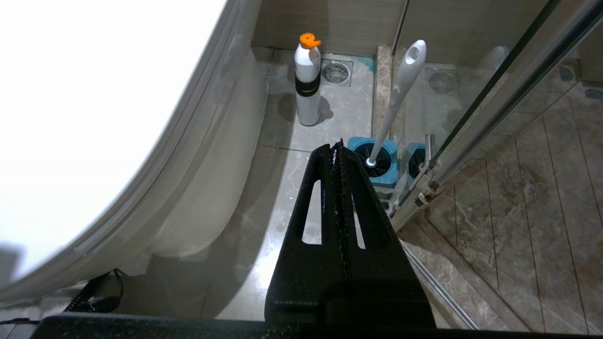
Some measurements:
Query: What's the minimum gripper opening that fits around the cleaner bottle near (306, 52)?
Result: The cleaner bottle near (306, 52): about 5.5 cm.
